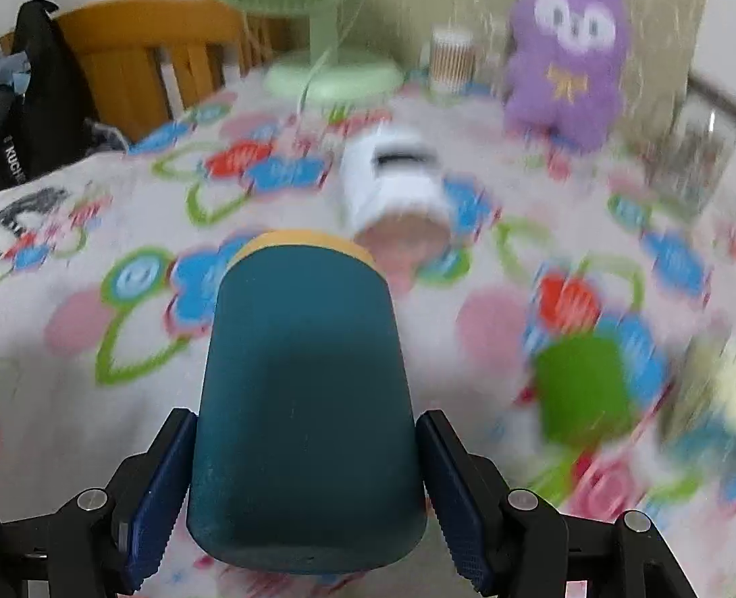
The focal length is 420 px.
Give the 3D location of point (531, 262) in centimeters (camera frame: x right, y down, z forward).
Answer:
(11.6, -2.6, 27.7)

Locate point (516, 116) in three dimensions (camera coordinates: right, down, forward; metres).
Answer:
(0.170, -0.201, 0.411)

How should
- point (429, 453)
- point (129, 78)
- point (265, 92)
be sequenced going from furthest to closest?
point (129, 78)
point (265, 92)
point (429, 453)

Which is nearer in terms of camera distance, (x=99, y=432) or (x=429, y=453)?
(x=429, y=453)

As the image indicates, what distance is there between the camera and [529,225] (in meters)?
0.304

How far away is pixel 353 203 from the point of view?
0.766 ft

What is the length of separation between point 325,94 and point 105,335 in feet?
1.128

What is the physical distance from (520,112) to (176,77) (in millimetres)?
599

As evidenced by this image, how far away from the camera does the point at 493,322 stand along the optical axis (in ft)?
0.794

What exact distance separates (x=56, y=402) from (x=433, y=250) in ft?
0.820

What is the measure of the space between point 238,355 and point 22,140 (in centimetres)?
89.3

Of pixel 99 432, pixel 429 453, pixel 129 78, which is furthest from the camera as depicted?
pixel 129 78

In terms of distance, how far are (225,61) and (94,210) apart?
0.452m

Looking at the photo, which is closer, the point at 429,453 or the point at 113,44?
the point at 429,453

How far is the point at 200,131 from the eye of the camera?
38.4 cm

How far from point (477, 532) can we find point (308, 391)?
5.2 centimetres

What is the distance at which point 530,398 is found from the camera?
21.1 cm

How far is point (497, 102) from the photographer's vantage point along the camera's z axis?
460 millimetres

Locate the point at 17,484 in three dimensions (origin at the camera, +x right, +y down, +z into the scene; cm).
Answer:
(-19.1, 10.5, 15.1)

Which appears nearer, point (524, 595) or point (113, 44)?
point (524, 595)

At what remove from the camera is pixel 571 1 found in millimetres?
317

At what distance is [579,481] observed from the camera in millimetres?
180

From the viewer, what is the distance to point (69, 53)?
0.618 m
